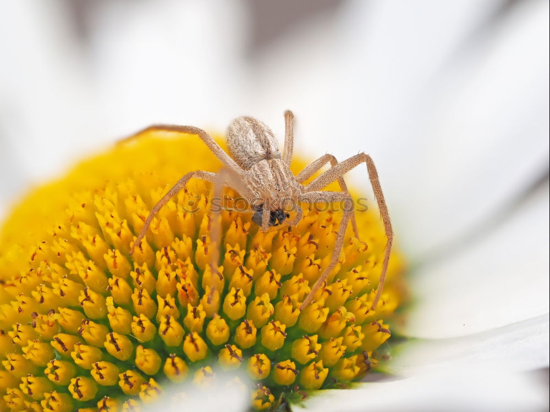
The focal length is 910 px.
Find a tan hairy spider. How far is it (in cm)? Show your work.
Pixel: (275, 183)
Edge pixels: (135, 134), (392, 231)
Size in the image = √((392 - 135)² + (231 - 134)²) = 275 px
Actual size ≈ 1.1 cm
Distance = focal length · actual size / size in the image = 910 · 1.1 / 275 = 3.6 cm
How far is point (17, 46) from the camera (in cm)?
5.1
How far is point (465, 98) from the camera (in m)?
0.05
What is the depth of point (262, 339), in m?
0.03
